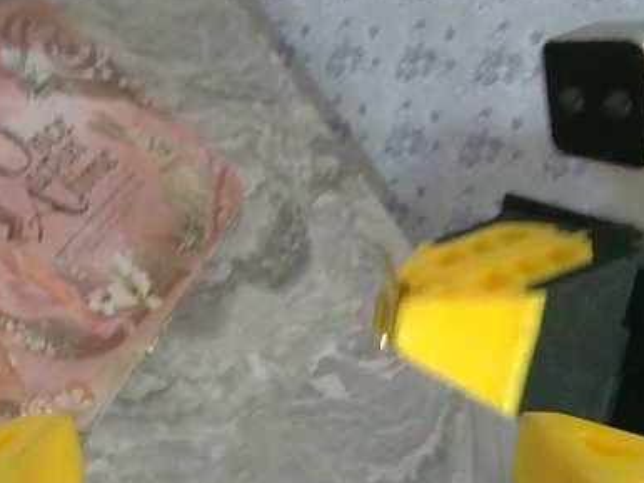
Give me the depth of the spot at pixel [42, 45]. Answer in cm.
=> 34.6 centimetres
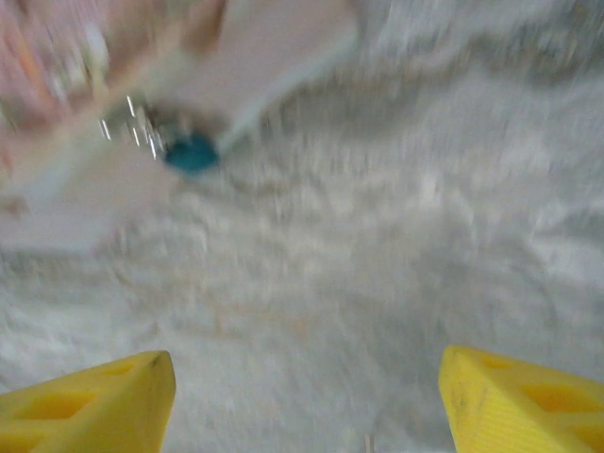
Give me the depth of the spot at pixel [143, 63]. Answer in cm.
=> 14.7 centimetres
